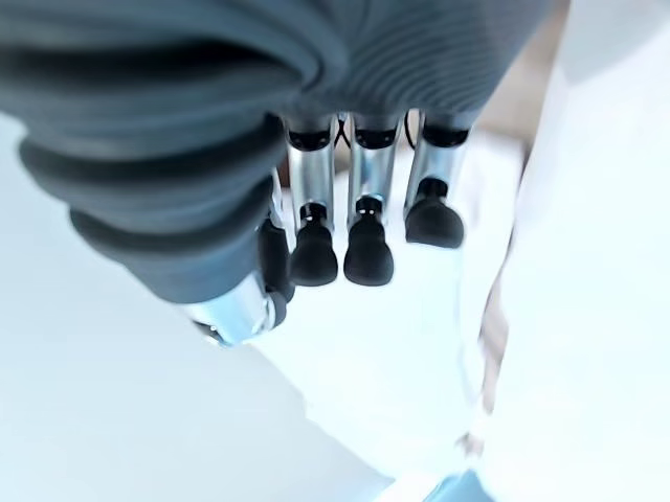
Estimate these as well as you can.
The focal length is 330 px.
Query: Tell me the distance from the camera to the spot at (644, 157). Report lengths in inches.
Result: 7.8 inches
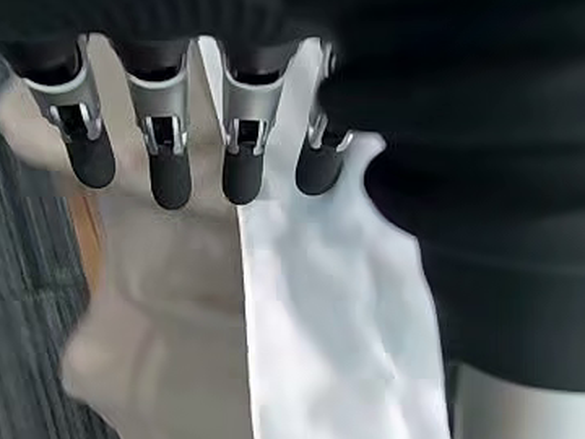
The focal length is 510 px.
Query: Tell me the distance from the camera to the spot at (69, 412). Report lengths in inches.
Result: 24.2 inches
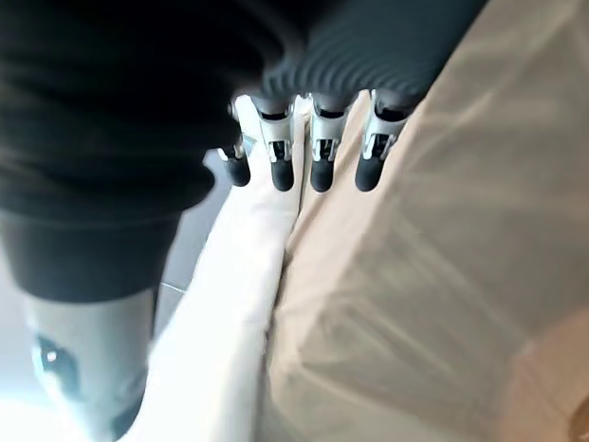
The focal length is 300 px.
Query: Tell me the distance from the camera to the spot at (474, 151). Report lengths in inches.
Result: 9.4 inches
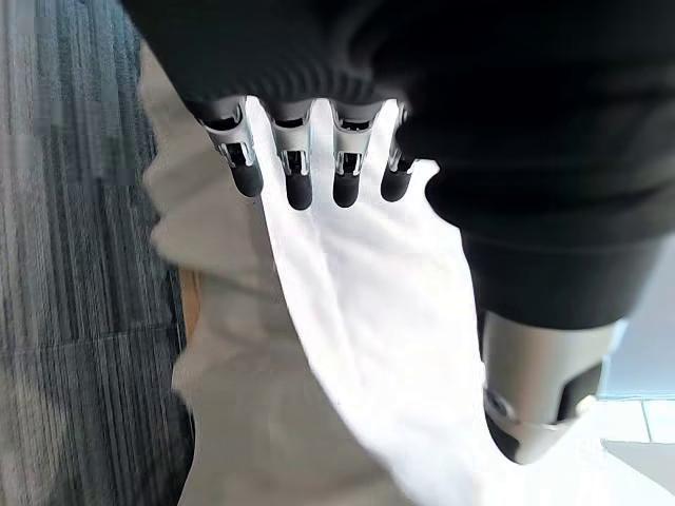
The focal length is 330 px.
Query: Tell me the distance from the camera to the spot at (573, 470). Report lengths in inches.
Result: 9.5 inches
